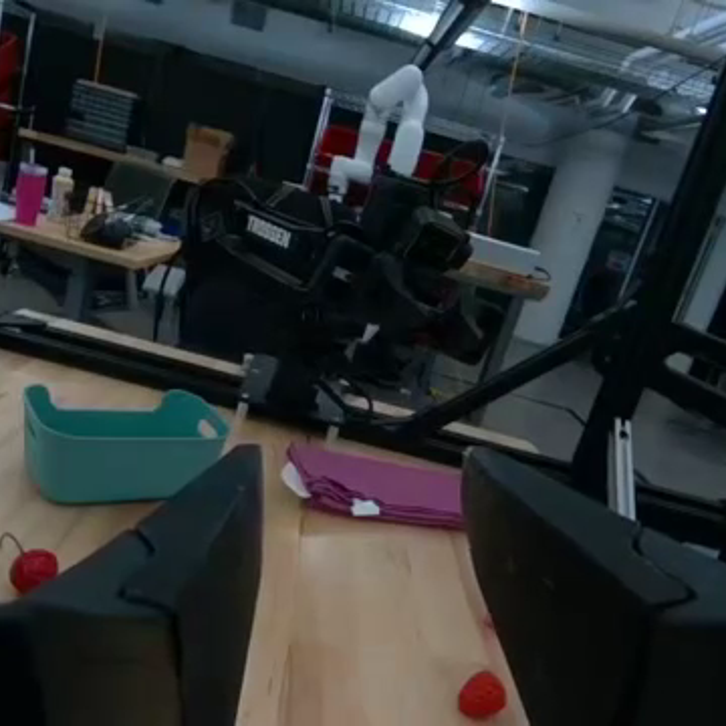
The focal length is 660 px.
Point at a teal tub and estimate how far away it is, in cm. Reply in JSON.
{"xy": [103, 454], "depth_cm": 45.4}
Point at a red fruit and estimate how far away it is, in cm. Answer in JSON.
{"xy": [485, 696], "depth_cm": 37.6}
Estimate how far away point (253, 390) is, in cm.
76.5
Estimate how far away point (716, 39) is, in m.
3.852
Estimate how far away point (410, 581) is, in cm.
49.8
